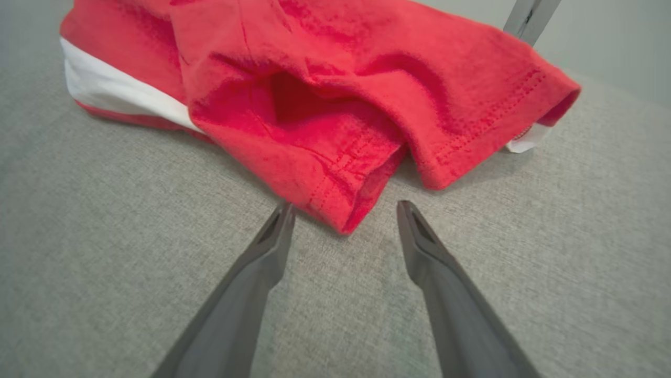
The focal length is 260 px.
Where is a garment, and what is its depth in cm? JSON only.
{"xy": [325, 79], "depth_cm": 11.8}
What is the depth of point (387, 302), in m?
0.107
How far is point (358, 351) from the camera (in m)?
0.099
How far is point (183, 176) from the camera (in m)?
0.139
